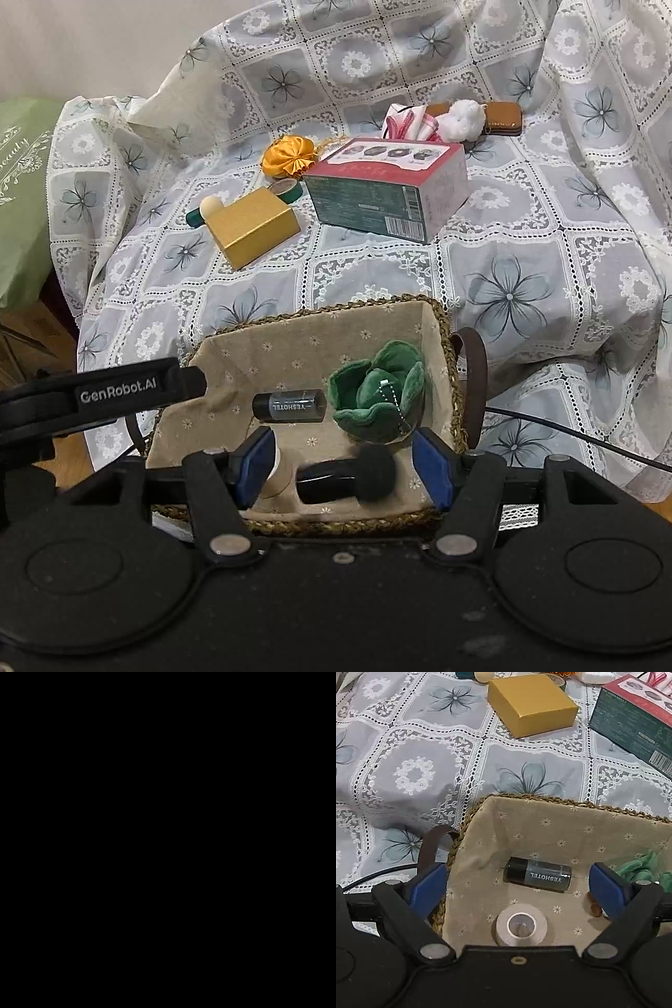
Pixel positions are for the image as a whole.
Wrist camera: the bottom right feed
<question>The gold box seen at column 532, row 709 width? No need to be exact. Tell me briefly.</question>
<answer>Approximately 0.10 meters.</answer>
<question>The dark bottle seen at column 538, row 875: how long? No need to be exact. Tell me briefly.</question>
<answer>Roughly 0.07 meters at its longest.</answer>
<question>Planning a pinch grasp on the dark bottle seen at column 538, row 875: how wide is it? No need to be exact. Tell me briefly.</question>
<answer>Somewhere near 0.03 meters.</answer>
